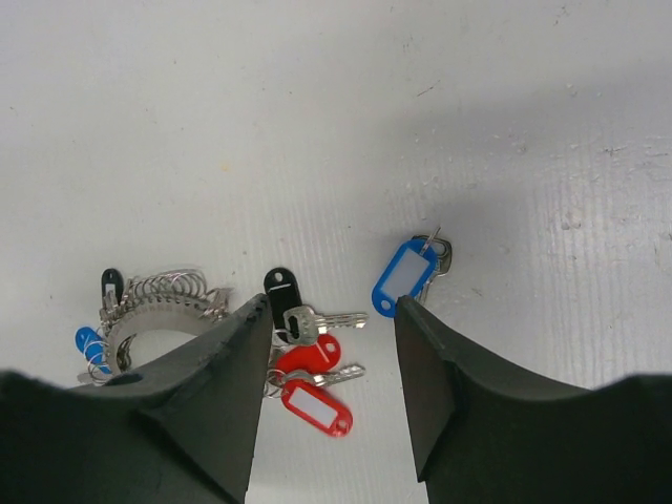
Project the centers of the red tag at (x=305, y=399) and the blue-tagged key at (x=410, y=270) onto the image's horizontal axis. Which end of the resulting interval, right or left, comes from the blue-tagged key at (x=410, y=270)?
a) left
b) right
b)
Cutting away the image from the bottom up, is the blue-tagged key at (x=410, y=270) gone before the red tag at (x=305, y=399)?
a) yes
b) no
b)
For someone standing across from the camera and looking straight back at it, is the red tag at (x=305, y=399) to the left or right of the blue-tagged key at (x=410, y=270)?
a) left
b) right
b)
